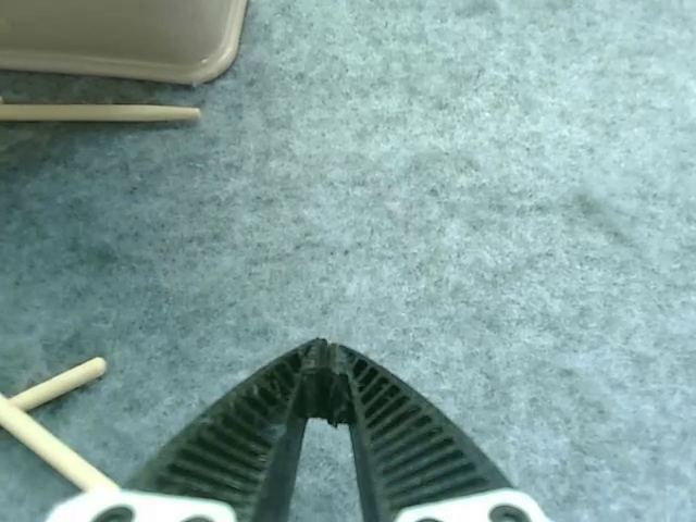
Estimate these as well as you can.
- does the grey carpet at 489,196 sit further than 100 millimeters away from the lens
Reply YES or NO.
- YES.
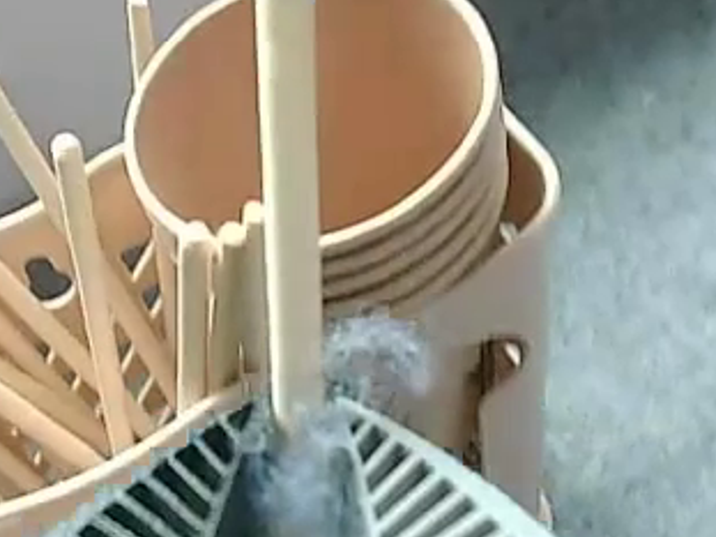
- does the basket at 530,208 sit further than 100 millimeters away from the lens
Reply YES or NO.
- YES.
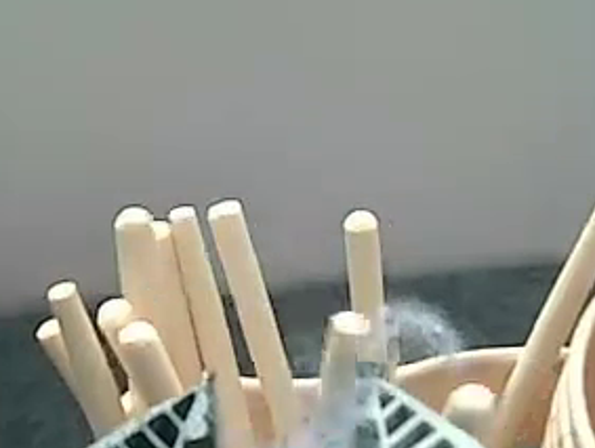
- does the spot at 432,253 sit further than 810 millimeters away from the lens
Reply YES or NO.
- NO.
